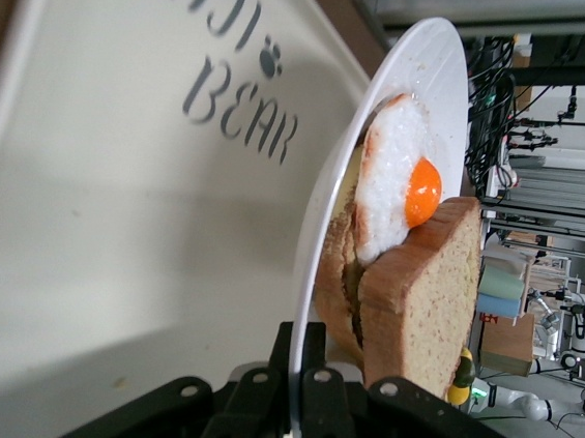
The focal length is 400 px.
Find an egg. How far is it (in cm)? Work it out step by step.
Pixel: (400, 184)
Edge pixels: (397, 244), (401, 94)
Apparent size = √((401 - 397)² + (244 - 94)²) = 150 px
True size ≈ 6.1 cm
Distance = focal length · true size / apparent size = 400 · 6.1 / 150 = 16.3 cm
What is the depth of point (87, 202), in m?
0.13
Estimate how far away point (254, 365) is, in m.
0.13
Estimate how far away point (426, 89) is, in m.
0.19
